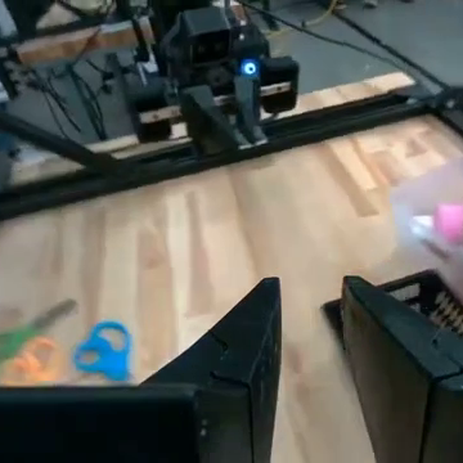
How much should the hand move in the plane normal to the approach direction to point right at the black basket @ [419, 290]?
right by 0.115 meters, down by 0.126 meters

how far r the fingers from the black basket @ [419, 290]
0.294 meters

